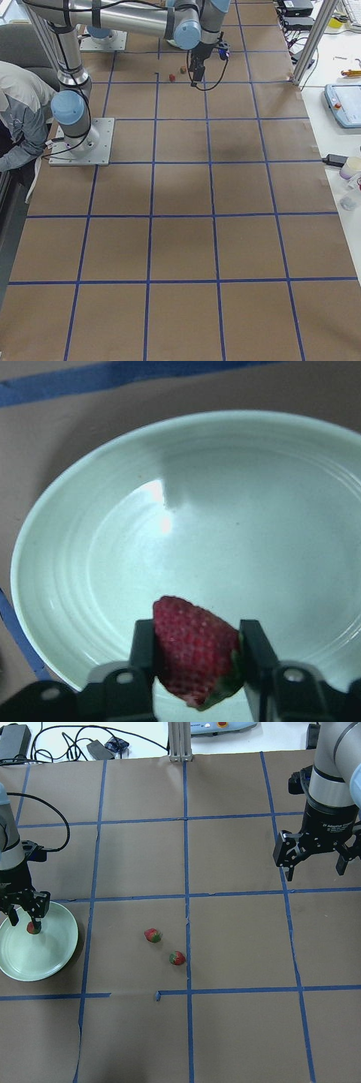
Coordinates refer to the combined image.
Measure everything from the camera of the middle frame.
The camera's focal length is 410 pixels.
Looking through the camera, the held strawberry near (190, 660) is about 5.3 inches away.
